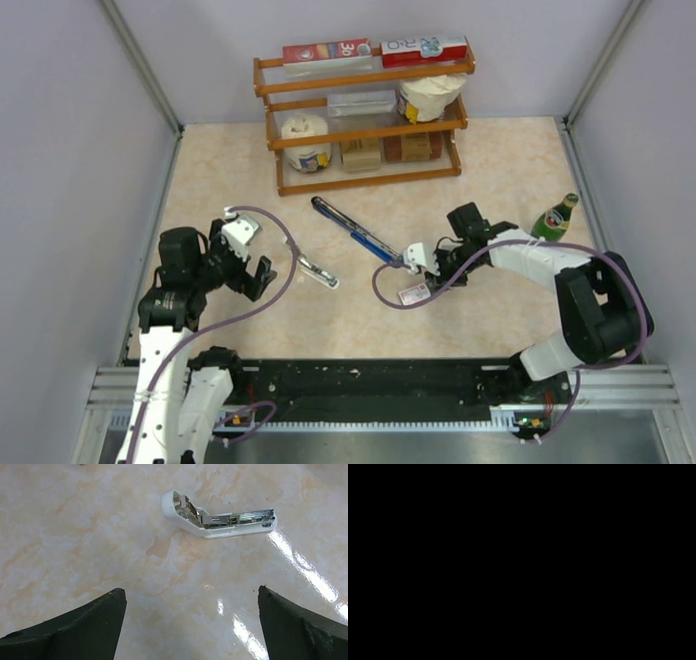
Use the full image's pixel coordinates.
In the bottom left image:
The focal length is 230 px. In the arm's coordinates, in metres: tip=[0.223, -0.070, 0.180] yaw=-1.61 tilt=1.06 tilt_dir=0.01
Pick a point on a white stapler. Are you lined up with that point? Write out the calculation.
White stapler: at (217, 520)
Spot straight below the gripper: (203, 600)
Gap right in the image: about 0.022 m
Gap up in the image: about 0.098 m
Image right, in the arm's axes = (cos(yaw), sin(yaw)) = (cos(-1.61), sin(-1.61)) = (-0.039, -0.999)
Image up, in the arm's axes = (-sin(yaw), cos(yaw)) = (0.999, -0.039)
Move = gap right * image right + gap up * image up = 0.022 * (-0.039, -0.999) + 0.098 * (0.999, -0.039) = (0.097, -0.026) m
New position = tip + move = (0.223, -0.070) + (0.097, -0.026) = (0.320, -0.096) m
Distance to move = sqrt(0.097^2 + (-0.026)^2) = 0.100 m
Lined up (within 0.02 m)? 0.100 >= 0.02, so no
